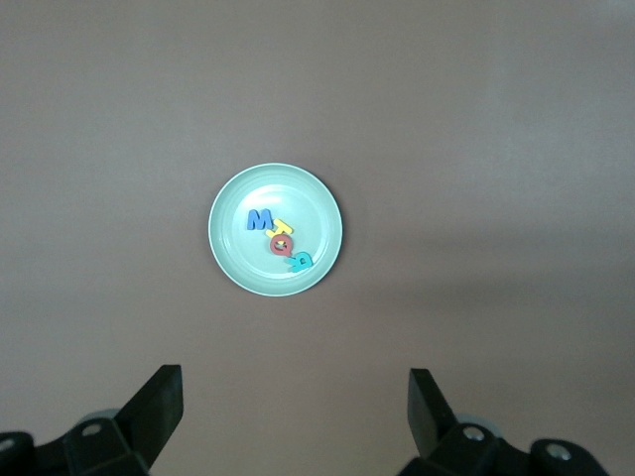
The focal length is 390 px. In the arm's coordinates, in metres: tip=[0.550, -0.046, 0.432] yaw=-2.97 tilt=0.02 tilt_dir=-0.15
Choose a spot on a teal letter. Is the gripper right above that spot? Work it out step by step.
Teal letter: at (302, 260)
Spot straight below the gripper: (318, 259)
Gap right in the picture ≈ -0.025 m
Gap up in the picture ≈ -0.001 m
Picture right, in the arm's axes = (cos(yaw), sin(yaw)) = (cos(-2.97), sin(-2.97)) = (-0.985, -0.171)
Picture up, in the arm's axes = (-sin(yaw), cos(yaw)) = (0.171, -0.985)
Move = gap right × picture right + gap up × picture up = -0.025 × (-0.985, -0.171) + (-0.001) × (0.171, -0.985) = (0.024, 0.005) m
Target = tip + move = (0.550, -0.046) + (0.024, 0.005) = (0.574, -0.041) m
Distance to move = √(0.024² + 0.005²) = 0.025 m
Lined up (within 0.02 m)? 0.025 ≥ 0.02, so no
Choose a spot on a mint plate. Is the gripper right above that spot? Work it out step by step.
Mint plate: at (238, 269)
Spot straight below the gripper: (318, 259)
Gap right in the picture ≈ -0.123 m
Gap up in the picture ≈ -0.012 m
Picture right, in the arm's axes = (cos(yaw), sin(yaw)) = (cos(-2.97), sin(-2.97)) = (-0.985, -0.171)
Picture up, in the arm's axes = (-sin(yaw), cos(yaw)) = (0.171, -0.985)
Move = gap right × picture right + gap up × picture up = -0.123 × (-0.985, -0.171) + (-0.012) × (0.171, -0.985) = (0.119, 0.033) m
Target = tip + move = (0.550, -0.046) + (0.119, 0.033) = (0.669, -0.013) m
Distance to move = √(0.119² + 0.033²) = 0.123 m
Lined up (within 0.02 m)? 0.123 ≥ 0.02, so no
